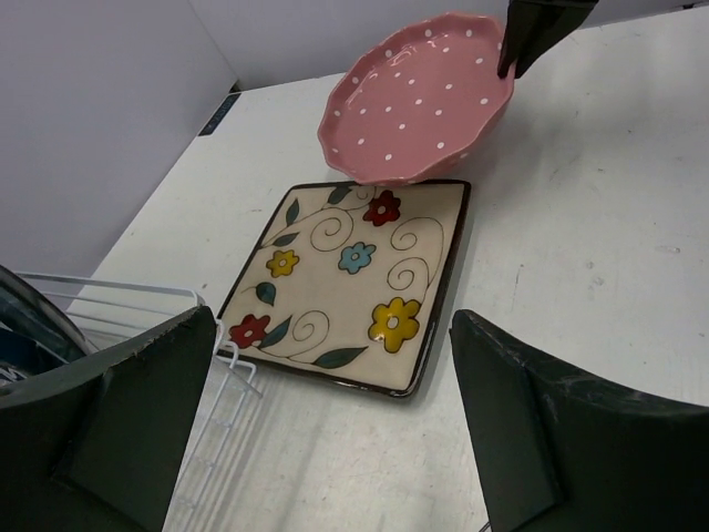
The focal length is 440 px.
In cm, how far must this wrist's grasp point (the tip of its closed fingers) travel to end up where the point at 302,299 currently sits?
25.8

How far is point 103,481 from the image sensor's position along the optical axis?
8.5 centimetres

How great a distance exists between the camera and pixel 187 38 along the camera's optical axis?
2.305ft

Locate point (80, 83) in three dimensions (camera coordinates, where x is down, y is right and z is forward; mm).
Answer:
(-249, -354, 573)

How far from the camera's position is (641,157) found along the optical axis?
36.3 cm

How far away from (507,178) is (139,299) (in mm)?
432

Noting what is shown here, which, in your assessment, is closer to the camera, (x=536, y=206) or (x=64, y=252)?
(x=536, y=206)

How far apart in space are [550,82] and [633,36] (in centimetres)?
9.7

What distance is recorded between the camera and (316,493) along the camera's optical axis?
12.03 inches

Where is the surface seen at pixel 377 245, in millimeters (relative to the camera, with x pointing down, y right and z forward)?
(-23, 29, 408)

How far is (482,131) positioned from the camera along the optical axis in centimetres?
34.7

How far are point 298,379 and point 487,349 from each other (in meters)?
0.277

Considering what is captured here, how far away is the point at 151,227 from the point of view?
1.981ft

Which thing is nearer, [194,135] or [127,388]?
[127,388]

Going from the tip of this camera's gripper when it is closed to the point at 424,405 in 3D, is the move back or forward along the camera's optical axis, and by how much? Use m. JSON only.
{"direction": "forward", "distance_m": 0.163}

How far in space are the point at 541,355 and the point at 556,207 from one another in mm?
307

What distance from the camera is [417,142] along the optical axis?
39.7cm

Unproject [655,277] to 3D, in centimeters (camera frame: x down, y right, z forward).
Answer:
(0.5, 21.7, 30.2)

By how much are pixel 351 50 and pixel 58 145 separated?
0.436 metres

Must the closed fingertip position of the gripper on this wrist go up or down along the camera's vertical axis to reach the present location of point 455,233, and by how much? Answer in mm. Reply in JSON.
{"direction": "up", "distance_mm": 48}

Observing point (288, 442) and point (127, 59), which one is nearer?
point (288, 442)

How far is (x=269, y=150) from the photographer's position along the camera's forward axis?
602 millimetres

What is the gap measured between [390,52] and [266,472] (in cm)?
42.5

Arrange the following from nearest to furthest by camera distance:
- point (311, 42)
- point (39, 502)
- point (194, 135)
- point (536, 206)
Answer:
point (39, 502), point (536, 206), point (311, 42), point (194, 135)

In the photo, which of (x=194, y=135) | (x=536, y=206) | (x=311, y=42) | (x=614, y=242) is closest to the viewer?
(x=614, y=242)

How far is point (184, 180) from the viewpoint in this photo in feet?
2.118

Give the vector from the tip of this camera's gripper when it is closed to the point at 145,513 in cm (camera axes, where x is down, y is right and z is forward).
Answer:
(4.2, -4.3, -4.7)
